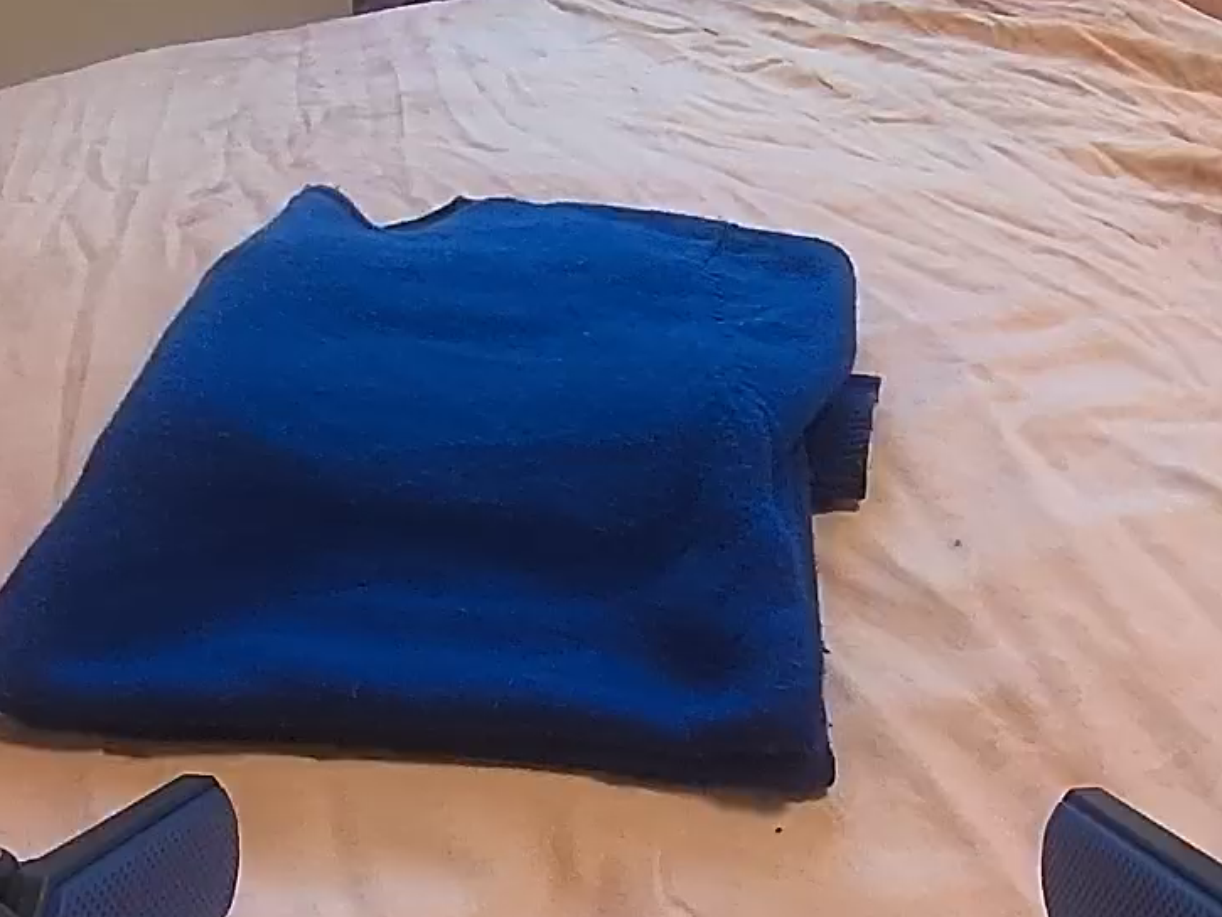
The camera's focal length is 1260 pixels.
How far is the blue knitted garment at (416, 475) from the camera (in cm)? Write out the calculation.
Physical size ≈ 18.2 cm
Opposite edges: (96, 448), (813, 510)
Apparent size = √((813 − 96)² + (510 − 448)²) = 720 px
Distance from the camera = focal length × physical size / apparent size = 1260 × 18.2 / 720 = 31.9 cm
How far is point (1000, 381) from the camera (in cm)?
38.9
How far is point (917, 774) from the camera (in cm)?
25.9
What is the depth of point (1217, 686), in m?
0.275
